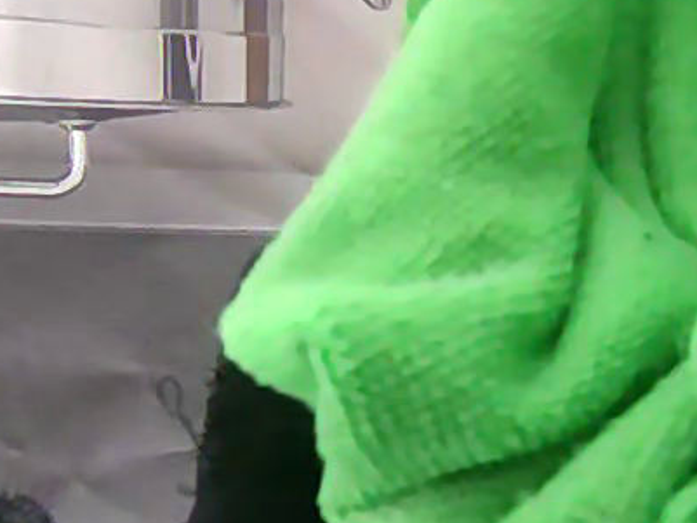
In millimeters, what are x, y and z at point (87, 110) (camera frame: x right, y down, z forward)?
(-120, -69, 472)

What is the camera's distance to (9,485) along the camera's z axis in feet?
1.631

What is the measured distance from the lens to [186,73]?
48.0cm

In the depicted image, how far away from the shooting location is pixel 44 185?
0.476 metres

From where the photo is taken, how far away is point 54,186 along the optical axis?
0.477 meters

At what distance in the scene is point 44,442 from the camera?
1.628 ft

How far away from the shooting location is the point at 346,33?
0.493m

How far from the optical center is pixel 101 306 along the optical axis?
49.0 centimetres

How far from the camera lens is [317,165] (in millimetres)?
501

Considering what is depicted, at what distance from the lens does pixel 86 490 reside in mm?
507
